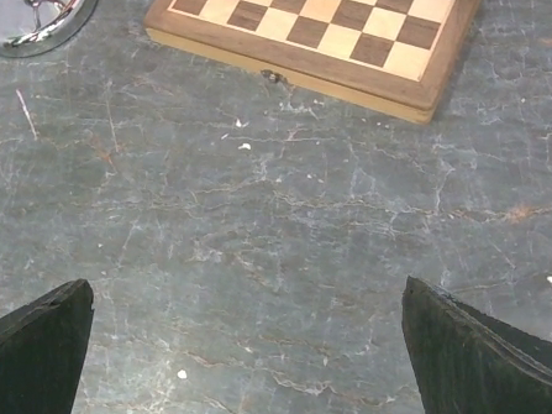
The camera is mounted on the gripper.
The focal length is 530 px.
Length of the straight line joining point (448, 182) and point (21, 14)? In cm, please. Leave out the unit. 46.0
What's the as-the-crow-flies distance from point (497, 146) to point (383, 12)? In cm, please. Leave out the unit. 15.5
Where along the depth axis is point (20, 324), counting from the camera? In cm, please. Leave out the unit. 10.2
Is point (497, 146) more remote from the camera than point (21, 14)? nope
